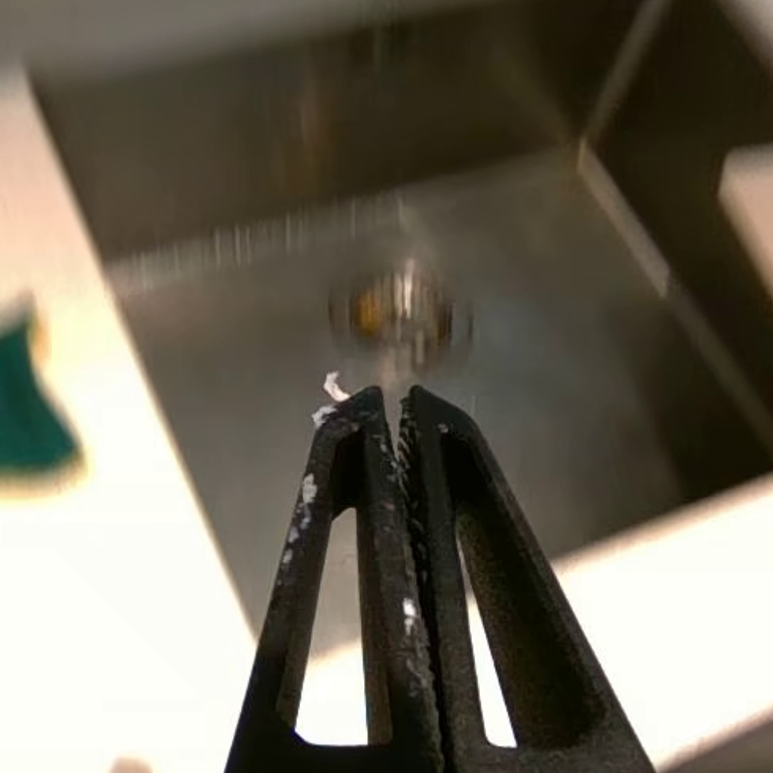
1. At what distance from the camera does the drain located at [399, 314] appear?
32.3 in.
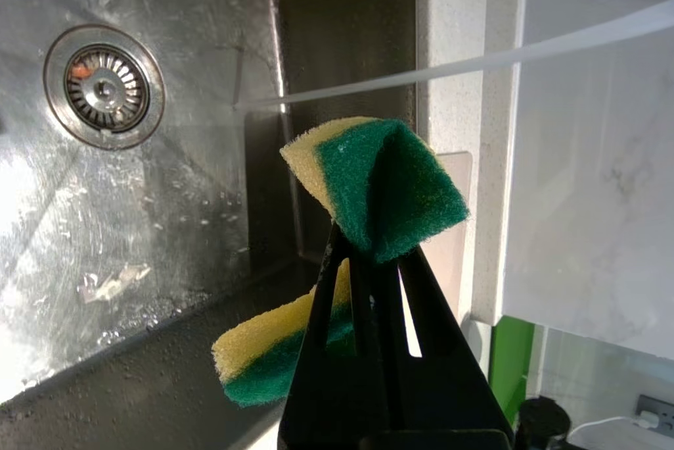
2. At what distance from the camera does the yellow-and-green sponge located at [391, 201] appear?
4.2 in.
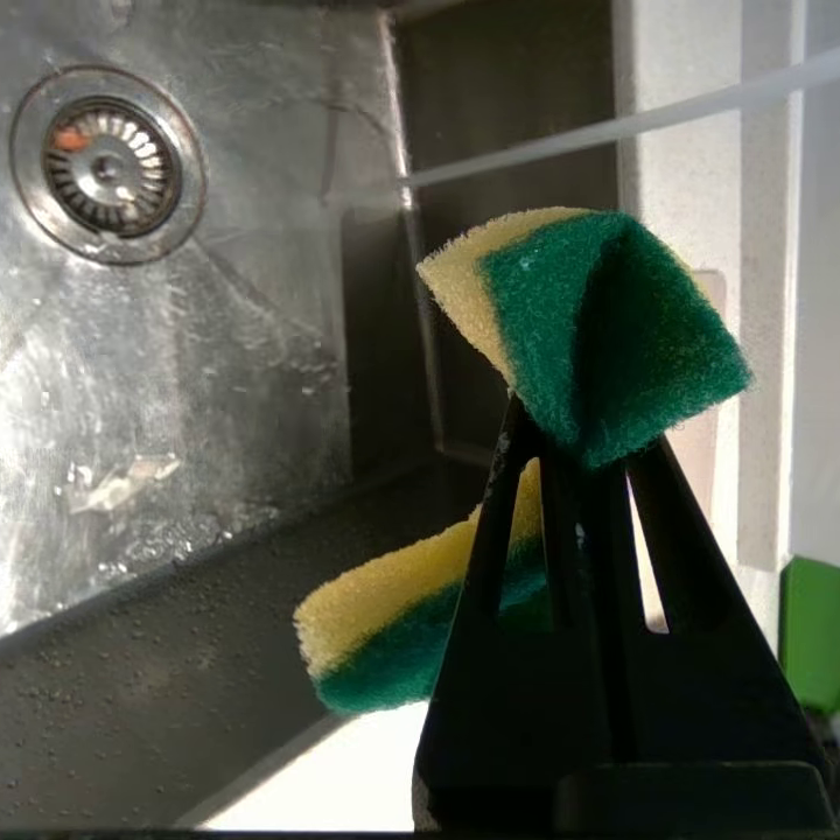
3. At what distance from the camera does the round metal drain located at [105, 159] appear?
18.6 in.
